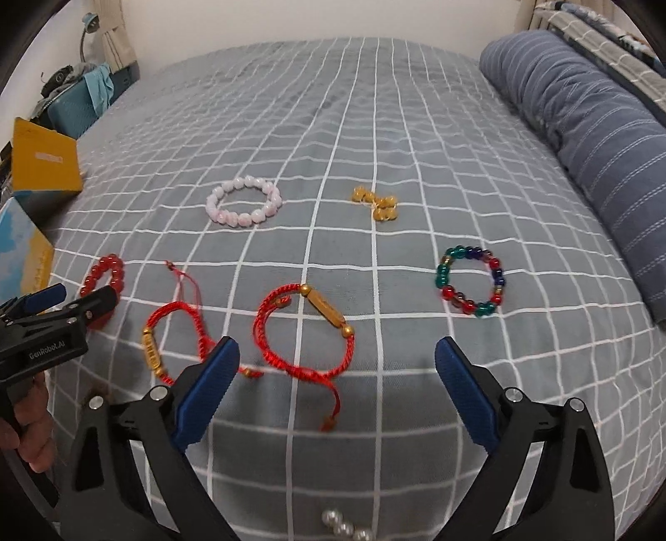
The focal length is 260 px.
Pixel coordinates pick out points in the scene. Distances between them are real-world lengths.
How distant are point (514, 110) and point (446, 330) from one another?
684 millimetres

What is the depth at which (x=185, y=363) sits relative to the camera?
0.137 metres

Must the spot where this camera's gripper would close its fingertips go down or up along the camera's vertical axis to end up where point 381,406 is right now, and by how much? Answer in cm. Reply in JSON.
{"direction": "down", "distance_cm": 4.0}

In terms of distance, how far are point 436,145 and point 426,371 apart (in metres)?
0.296

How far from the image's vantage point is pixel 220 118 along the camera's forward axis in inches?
14.45

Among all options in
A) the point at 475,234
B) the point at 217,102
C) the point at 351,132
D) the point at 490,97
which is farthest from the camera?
the point at 490,97

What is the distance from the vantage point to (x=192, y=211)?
21.9 cm

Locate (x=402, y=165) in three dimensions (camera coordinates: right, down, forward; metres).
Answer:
(0.071, -0.121, 0.268)

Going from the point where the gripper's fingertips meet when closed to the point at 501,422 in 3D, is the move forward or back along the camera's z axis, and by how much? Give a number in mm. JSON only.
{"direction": "back", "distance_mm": 73}

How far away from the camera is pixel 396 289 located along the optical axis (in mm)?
173

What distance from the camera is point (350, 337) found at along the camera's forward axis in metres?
0.152

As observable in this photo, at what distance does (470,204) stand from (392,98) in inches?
13.14

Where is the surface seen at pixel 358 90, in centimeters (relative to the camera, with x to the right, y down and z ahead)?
(3.8, -37.4, 43.6)

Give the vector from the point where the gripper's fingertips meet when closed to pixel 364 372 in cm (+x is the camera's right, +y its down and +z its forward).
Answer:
(1.3, 2.3, 1.3)

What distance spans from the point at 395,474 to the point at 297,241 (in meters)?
0.174

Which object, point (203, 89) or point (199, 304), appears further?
point (203, 89)

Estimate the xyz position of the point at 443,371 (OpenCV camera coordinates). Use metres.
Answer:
(0.047, 0.046, 0.105)

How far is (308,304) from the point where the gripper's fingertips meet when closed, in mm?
45

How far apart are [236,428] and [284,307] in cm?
8.4

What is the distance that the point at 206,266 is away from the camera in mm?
179

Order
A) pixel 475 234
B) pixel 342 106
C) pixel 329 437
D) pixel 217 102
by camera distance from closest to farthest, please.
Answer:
pixel 329 437, pixel 475 234, pixel 342 106, pixel 217 102

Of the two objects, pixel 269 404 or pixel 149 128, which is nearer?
pixel 269 404

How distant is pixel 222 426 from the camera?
11.9 cm

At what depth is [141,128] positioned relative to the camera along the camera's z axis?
405 mm

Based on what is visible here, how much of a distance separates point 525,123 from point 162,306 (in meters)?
0.764

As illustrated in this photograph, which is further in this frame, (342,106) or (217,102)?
(217,102)

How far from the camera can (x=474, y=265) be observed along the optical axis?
0.611 ft
